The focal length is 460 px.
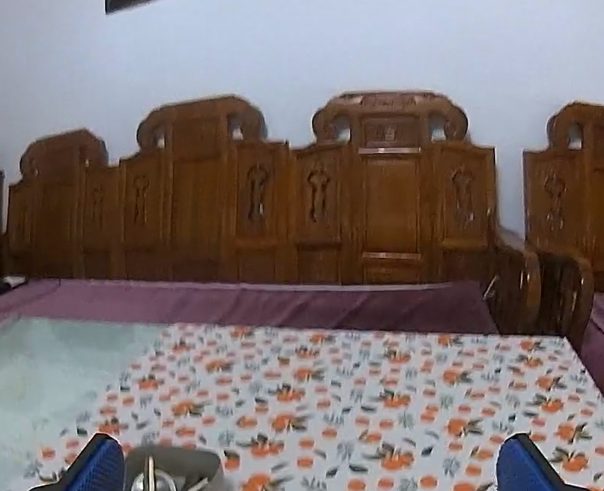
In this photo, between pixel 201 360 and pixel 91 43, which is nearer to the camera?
pixel 201 360

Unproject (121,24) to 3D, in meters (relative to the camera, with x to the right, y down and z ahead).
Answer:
(-0.747, -0.953, 1.684)

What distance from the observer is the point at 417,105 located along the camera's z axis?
1479 mm

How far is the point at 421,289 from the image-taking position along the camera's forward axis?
1.42 m

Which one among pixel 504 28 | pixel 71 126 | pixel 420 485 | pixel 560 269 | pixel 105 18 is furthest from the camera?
pixel 71 126

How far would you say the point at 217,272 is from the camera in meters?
1.65

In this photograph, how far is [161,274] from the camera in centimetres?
171.3

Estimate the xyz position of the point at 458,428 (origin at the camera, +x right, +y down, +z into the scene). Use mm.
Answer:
(220, 251, 583)

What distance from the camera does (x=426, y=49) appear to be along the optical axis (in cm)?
145.4

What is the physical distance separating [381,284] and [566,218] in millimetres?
680

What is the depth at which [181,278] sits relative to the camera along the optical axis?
1.69 m

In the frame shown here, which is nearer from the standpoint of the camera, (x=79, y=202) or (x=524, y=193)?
(x=524, y=193)

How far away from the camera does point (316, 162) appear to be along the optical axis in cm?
158.2

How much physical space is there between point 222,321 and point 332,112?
797 millimetres

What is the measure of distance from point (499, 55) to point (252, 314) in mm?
1192

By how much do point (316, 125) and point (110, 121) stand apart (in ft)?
2.90

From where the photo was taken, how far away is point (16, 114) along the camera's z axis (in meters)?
1.90

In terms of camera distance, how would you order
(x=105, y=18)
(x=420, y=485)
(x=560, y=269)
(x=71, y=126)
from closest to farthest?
(x=420, y=485)
(x=560, y=269)
(x=105, y=18)
(x=71, y=126)

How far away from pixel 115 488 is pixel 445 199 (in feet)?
4.88

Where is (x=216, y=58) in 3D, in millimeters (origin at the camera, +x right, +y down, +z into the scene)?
(-319, -717, 1633)

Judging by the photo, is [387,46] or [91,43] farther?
[91,43]

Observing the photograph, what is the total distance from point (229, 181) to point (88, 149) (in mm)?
699

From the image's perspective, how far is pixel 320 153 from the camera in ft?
5.18
